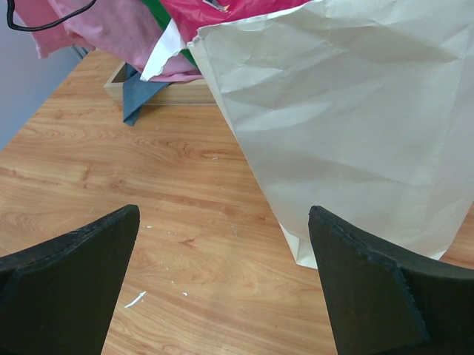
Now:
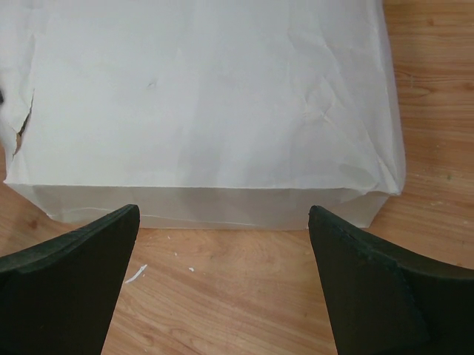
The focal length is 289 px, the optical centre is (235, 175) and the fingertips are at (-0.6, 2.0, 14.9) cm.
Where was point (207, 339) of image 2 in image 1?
[195, 351]
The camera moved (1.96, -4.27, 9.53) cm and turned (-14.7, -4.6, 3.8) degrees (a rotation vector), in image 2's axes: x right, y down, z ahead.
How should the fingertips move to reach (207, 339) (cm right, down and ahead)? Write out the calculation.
Match in image 1: (195, 351)
Lens distortion: small
Corrected for the turn = (195, 351) rotated by (14.7, 4.6, -3.8) degrees = (230, 262)
Disparity in y = 262 − 339 = -77 px
Pixels from centre = 262 − 175 = 87 px
Depth = (focal length × move down − pixels from centre × move ahead) ÷ disparity = (289 × (-4.27) − 87 × 9.53) ÷ (-77) = (-1234.03 − 829.11) ÷ (-77) = -2063.14 ÷ (-77) = 26.8 cm
Right of the camera = (x − centre x) × depth ÷ focal length = (207 − 235) × 26.8 ÷ 289 = -2.6 cm
Down from the camera = (y − centre y) × depth ÷ focal length = (339 − 175) × 26.8 ÷ 289 = 15.2 cm
From the fingertips = (right, down, depth) − fingertips = (-2.6, 15.2, 26.8) − (-0.6, 2.0, 14.9) = (-2.0, 13.2, 11.9) cm
Between the fingers? no
